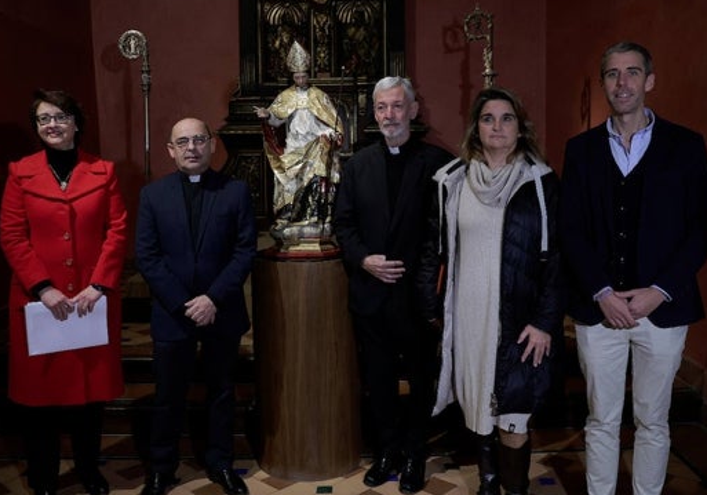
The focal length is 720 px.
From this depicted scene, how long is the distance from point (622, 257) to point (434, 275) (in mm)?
674

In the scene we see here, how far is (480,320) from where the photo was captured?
100 inches

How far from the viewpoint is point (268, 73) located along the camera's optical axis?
20.3 feet

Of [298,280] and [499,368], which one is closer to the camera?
[499,368]

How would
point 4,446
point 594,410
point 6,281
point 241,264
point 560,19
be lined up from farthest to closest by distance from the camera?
point 560,19 > point 6,281 > point 4,446 > point 241,264 > point 594,410

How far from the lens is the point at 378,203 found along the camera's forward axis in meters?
2.96

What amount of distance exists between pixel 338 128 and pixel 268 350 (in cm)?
105

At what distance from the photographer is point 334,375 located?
3.21 m

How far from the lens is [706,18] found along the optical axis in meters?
3.62

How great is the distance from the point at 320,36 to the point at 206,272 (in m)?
3.82

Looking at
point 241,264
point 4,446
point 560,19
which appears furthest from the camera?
point 560,19

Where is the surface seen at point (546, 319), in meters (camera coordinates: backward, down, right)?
(-2.47, 0.24, 0.66)

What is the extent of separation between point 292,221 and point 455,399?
1.07 metres

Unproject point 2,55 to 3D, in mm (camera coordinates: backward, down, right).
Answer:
(-4654, -1249, -2291)

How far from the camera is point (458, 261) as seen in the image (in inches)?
103

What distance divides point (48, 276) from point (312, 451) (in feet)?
4.45

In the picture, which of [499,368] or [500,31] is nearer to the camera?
[499,368]

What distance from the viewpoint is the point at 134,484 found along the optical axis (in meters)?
3.19

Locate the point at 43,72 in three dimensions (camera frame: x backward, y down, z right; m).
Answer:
(-5.31, -1.30, -2.31)

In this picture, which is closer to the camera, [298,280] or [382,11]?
[298,280]

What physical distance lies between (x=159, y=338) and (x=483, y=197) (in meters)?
1.42

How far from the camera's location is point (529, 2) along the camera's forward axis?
639 cm

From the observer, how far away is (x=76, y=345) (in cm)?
280
